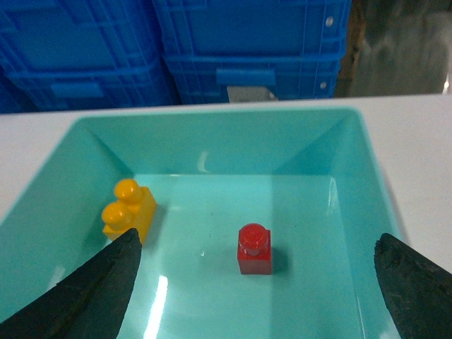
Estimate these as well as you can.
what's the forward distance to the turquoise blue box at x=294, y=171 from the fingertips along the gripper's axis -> roughly 22.6 cm
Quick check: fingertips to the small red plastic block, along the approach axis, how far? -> roughly 10.7 cm
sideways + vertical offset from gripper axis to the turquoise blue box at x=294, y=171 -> right 6.6 cm; down 9.5 cm
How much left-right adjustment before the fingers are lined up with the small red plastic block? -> right 1.2 cm
